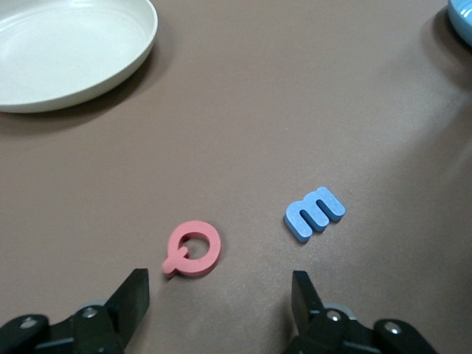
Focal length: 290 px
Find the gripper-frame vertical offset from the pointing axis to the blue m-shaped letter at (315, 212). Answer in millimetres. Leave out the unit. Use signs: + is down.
-40
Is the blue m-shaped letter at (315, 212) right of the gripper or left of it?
right
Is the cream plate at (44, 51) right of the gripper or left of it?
left
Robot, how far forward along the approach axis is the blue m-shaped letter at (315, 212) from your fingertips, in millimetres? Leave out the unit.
21
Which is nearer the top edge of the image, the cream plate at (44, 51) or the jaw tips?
the cream plate at (44, 51)
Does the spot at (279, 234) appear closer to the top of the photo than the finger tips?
yes
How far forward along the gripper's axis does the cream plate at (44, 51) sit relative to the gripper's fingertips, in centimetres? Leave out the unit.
13.6
